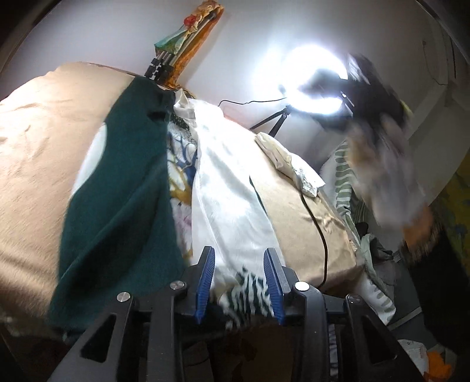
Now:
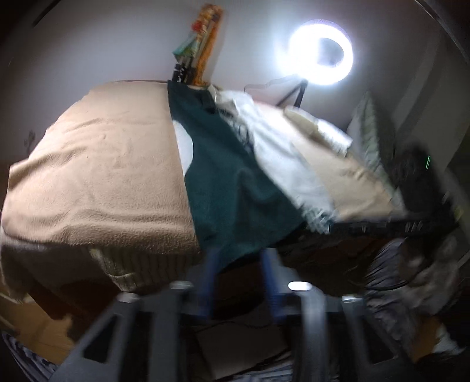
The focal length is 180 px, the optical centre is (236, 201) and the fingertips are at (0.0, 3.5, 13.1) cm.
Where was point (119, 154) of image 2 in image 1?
[26, 157]
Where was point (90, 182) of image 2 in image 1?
out of view
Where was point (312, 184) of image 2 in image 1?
[262, 239]
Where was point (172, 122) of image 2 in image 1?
[101, 123]
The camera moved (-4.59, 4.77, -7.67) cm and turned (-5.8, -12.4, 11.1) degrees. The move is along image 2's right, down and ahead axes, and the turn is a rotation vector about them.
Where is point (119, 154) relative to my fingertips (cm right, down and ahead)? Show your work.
In image 1: (26, 157)
Lens distortion: too large to triangulate
Depth ≈ 20.0 cm
Right of the camera ≈ -15.8 cm
Down from the camera ≈ -6.3 cm
From the fingertips = (right, down, depth) − fingertips = (-15.8, -6.3, 20.0) − (0.0, 3.5, 13.1) = (-15.8, -9.8, 6.9) cm
Between the fingers? no
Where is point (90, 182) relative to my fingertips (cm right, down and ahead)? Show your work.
In image 1: out of view, so can't triangulate
Depth ≈ 15.9 cm
Right of the camera ≈ -17.2 cm
Down from the camera ≈ -2.2 cm
From the fingertips = (right, down, depth) − fingertips = (-17.2, -2.2, 15.9) − (0.0, 3.5, 13.1) = (-17.2, -5.7, 2.8) cm
Between the fingers? no
